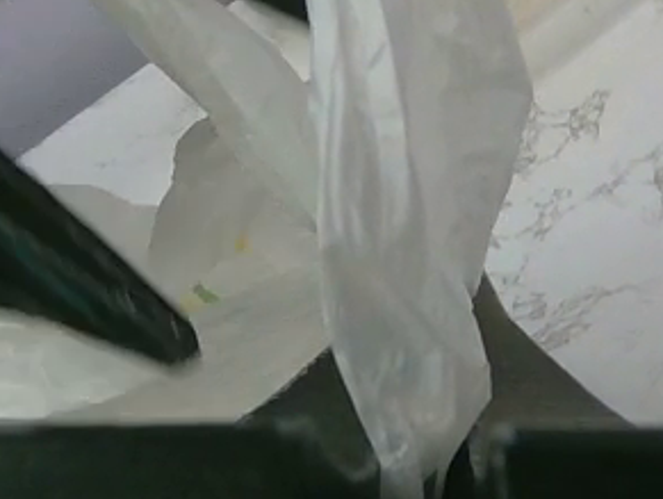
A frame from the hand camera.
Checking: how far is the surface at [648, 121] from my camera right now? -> I'd estimate 21.2 in.
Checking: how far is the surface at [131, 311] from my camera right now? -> I'd estimate 5.4 in.
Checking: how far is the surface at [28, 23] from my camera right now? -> I'd estimate 32.6 in.
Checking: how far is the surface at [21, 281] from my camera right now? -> I'd estimate 5.5 in.
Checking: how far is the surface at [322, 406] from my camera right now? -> I'd estimate 3.4 in.
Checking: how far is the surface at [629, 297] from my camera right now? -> I'd estimate 18.0 in.
